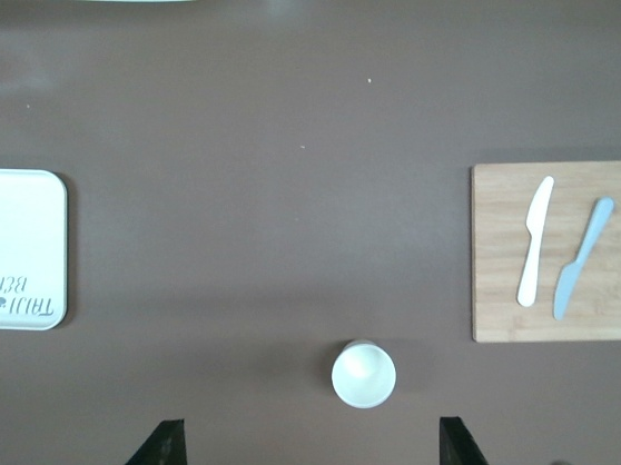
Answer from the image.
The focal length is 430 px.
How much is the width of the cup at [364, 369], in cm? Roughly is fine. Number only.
8

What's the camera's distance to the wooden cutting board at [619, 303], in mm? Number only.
576

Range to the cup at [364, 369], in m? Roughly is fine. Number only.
0.57

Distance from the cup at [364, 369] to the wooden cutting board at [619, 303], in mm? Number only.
355

